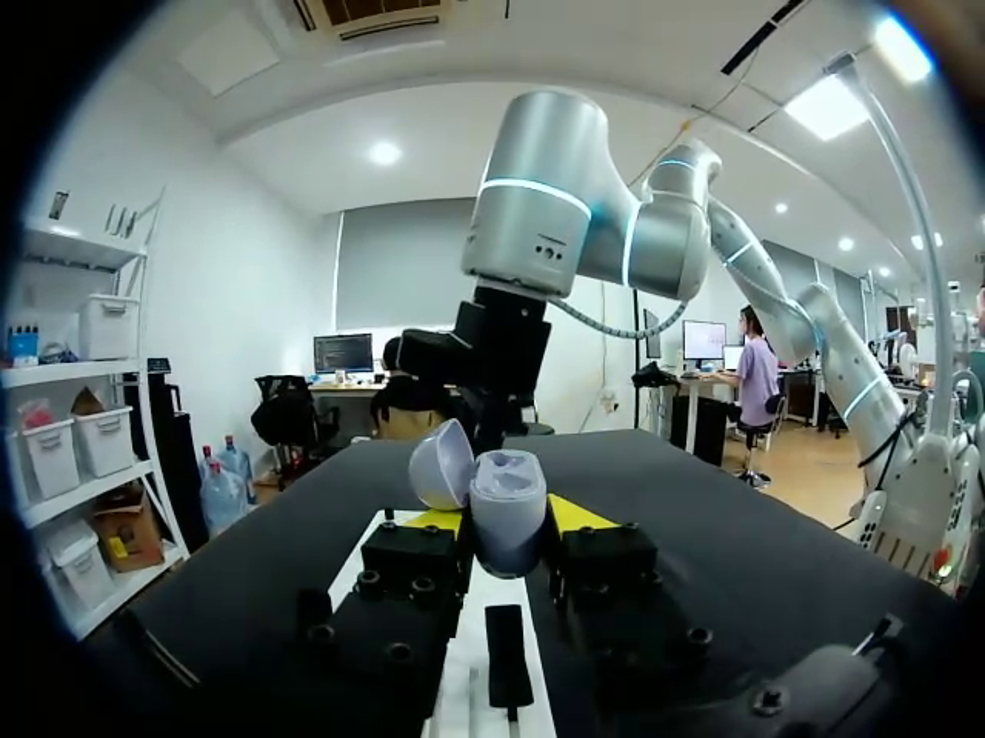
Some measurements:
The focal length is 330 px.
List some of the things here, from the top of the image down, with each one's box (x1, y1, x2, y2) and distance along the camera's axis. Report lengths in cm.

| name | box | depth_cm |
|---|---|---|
| computer monitor | [643, 309, 662, 360] | 222.6 |
| computer monitor | [683, 321, 726, 361] | 244.6 |
| computer monitor | [314, 334, 374, 374] | 253.5 |
| computer monitor | [723, 346, 743, 371] | 234.3 |
| black office chair | [251, 375, 339, 490] | 167.5 |
| black office chair | [737, 395, 786, 489] | 150.4 |
| black computer tower | [669, 395, 726, 466] | 201.2 |

